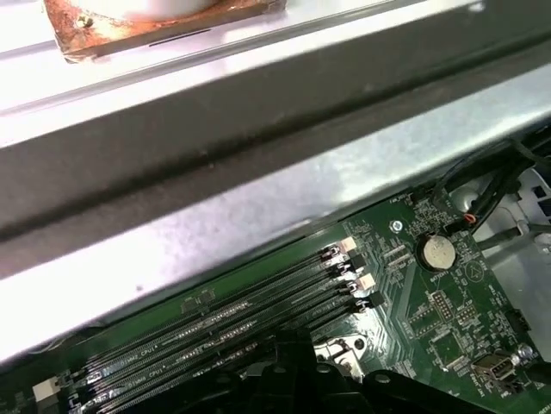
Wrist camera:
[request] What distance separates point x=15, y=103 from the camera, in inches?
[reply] 8.0 in.
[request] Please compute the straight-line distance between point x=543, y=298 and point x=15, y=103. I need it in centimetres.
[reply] 35.2 cm.
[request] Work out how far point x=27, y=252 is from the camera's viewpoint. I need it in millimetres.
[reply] 31 mm.
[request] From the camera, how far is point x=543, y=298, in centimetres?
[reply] 21.8 cm.
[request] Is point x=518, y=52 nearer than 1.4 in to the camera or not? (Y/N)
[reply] N.
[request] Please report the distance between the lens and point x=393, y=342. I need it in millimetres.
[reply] 183 mm.
